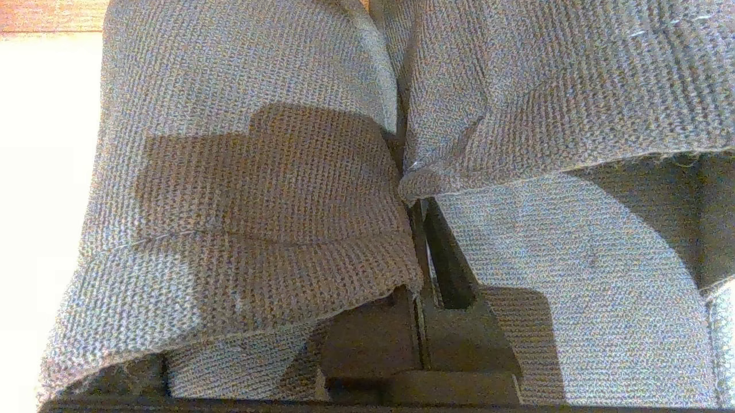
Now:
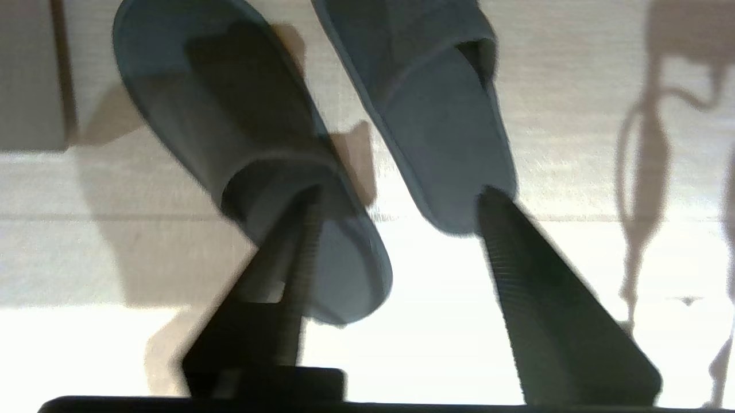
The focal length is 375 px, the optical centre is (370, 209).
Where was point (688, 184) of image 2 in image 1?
out of view
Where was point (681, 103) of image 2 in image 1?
out of view
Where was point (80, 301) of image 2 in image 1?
out of view
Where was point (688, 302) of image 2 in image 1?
out of view
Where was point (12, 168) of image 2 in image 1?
out of view
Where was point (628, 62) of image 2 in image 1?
out of view
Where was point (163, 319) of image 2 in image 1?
out of view
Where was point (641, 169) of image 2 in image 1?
out of view
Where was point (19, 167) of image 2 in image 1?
out of view
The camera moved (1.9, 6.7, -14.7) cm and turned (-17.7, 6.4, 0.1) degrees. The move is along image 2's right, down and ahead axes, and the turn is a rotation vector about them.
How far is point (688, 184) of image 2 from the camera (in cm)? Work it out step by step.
Same point in image 1: out of view, so can't triangulate
Estimated depth ≈ 31.8 cm
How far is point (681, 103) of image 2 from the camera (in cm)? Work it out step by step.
Same point in image 1: out of view, so can't triangulate
Estimated depth ≈ 30.5 cm
